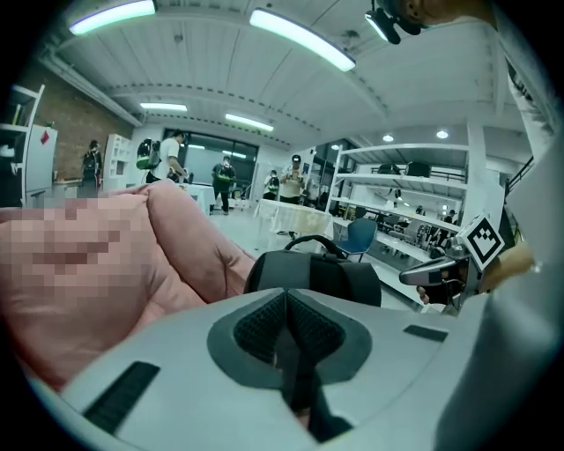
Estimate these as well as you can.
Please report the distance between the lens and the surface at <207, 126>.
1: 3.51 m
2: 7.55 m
1

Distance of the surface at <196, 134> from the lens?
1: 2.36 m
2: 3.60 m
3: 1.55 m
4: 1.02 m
2

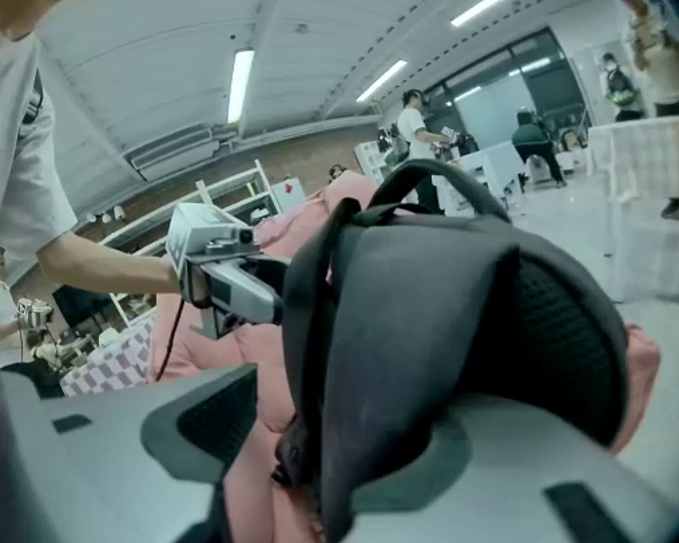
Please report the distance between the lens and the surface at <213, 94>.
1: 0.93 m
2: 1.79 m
2

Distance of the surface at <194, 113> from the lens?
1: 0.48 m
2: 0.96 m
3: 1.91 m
3

